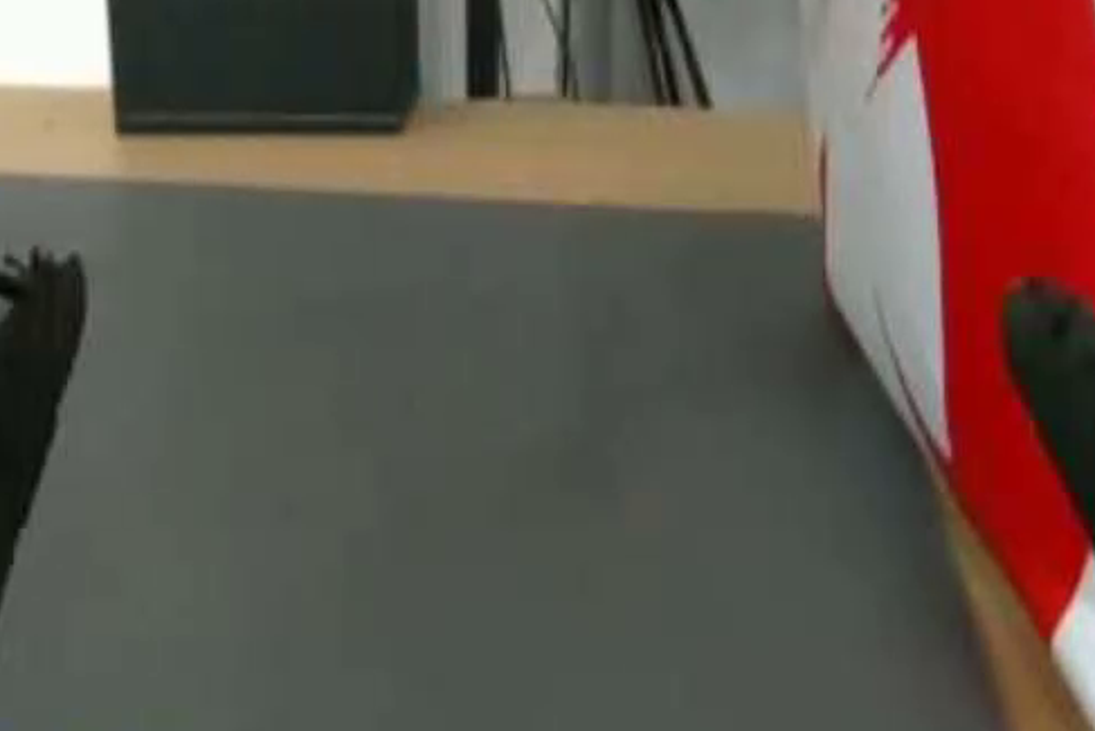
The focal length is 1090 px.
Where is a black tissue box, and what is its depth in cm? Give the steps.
Position in the image: (232, 39)
Edge pixels: (112, 38), (417, 32)
Size in the image = sqrt((417 - 112)^2 + (38 - 32)^2) = 305 px
Physical size: about 20.9 cm
Depth = focal length * physical size / size in the image = 1090 * 20.9 / 305 = 74.7 cm
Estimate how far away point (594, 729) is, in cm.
24.7
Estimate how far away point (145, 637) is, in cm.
28.1
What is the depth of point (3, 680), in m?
0.267
